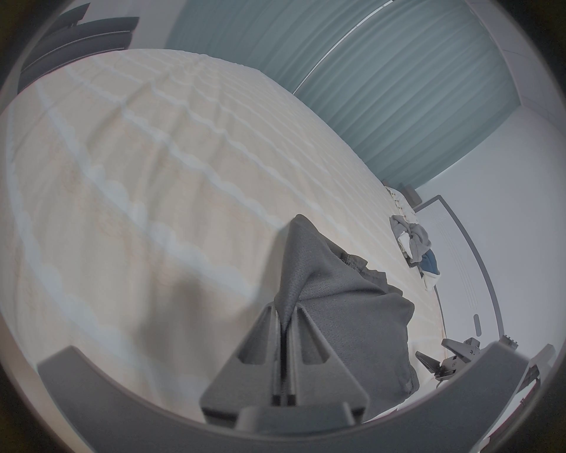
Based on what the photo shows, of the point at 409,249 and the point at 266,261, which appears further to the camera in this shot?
the point at 409,249

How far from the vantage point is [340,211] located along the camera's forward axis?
279mm

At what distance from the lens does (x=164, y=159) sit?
113mm

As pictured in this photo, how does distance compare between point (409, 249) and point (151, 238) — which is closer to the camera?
point (151, 238)

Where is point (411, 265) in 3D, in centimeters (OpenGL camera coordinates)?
(52.4, -15.5, -49.3)

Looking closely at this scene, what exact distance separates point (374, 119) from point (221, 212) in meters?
1.652

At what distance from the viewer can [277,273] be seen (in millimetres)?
131

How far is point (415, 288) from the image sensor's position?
0.439 metres

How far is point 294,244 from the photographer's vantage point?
0.127 m

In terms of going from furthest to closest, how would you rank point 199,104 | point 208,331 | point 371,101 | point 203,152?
point 371,101, point 199,104, point 203,152, point 208,331

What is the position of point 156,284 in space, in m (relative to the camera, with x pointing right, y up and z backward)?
(-0.073, -0.034, -0.071)

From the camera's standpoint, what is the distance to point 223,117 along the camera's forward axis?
0.656 feet

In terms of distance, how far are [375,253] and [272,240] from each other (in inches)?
10.54

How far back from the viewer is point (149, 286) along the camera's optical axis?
0.221 feet

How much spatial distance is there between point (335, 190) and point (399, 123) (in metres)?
1.523

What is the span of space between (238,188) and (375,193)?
2.401 feet

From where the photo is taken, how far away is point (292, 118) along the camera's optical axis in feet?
1.415

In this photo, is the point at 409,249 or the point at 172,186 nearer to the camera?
the point at 172,186

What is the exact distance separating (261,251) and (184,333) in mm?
85

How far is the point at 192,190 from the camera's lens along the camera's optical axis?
11.9 centimetres

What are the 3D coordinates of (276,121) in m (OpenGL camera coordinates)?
(-0.012, 0.258, -0.327)

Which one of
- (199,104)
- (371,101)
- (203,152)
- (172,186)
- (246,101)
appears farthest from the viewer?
(371,101)

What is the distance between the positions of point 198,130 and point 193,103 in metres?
0.080
